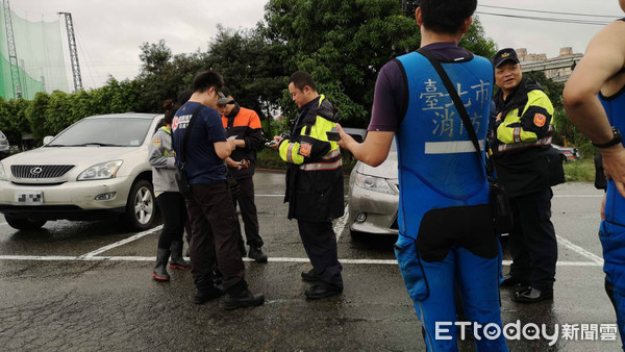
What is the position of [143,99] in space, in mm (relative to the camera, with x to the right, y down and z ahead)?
(-9402, -4253, 24609)

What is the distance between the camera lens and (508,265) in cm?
452

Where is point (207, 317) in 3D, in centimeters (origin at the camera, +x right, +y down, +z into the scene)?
(-81, 109, 343)

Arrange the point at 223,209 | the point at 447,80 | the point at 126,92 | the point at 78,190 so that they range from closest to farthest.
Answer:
1. the point at 447,80
2. the point at 223,209
3. the point at 78,190
4. the point at 126,92

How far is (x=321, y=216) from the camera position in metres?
3.68

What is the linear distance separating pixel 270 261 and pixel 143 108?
22.9m

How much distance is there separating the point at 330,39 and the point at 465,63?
13747 millimetres

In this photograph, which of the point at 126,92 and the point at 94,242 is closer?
the point at 94,242

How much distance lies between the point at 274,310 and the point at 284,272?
0.95 m

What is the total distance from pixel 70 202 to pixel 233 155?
7.63 ft

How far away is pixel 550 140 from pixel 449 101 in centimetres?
227

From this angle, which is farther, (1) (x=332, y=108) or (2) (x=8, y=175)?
(2) (x=8, y=175)

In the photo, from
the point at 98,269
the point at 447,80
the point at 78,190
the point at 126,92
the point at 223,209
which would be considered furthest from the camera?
the point at 126,92

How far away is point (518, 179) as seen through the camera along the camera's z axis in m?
3.57

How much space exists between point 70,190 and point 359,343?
4.35 meters

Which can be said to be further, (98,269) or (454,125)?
(98,269)

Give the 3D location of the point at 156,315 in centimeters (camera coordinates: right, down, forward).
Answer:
(-122, 109, 348)

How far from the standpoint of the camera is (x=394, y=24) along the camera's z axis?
46.3 feet

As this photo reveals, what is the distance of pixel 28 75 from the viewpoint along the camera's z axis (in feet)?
137

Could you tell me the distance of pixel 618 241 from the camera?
1.62 meters

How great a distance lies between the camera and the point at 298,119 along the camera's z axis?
3.75 meters

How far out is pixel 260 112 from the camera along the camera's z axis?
21750mm

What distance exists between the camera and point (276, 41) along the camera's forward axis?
21.4 m
